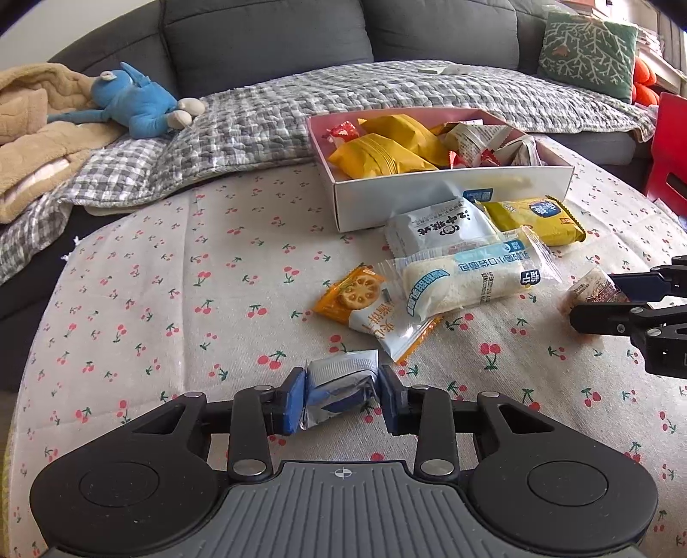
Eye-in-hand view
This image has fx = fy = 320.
Query: Work out how far point (116, 86) is from the camera's viewpoint. No need to be exact. Answer in a sentence.
Result: Seen from the camera, point (116, 86) lies at a depth of 0.48 meters.
Query: Guess how far point (418, 248) is from the lens. No need to be exact. Answer in a sentence.
Result: Along the camera's viewing axis, point (418, 248) is 0.22 meters out.
Query: depth of point (263, 268)
No need to be exact. Answer in a sentence.
Result: The range from the camera to point (263, 268) is 0.25 meters.
Query: i need the depth for point (445, 173)
No need to be exact. Answer in a sentence.
Result: Seen from the camera, point (445, 173) lies at a depth of 0.24 meters.
